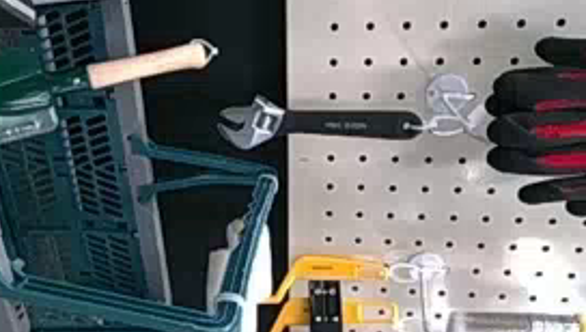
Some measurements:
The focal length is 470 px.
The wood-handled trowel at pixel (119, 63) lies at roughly 0.34 m from the camera.
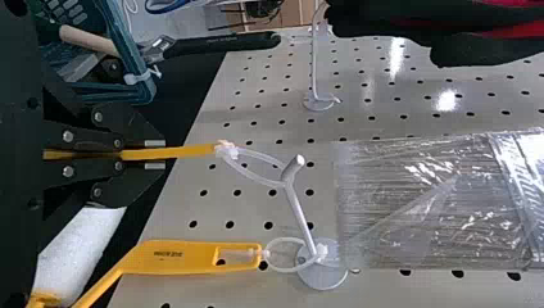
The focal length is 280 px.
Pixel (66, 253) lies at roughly 0.17 m from the camera.
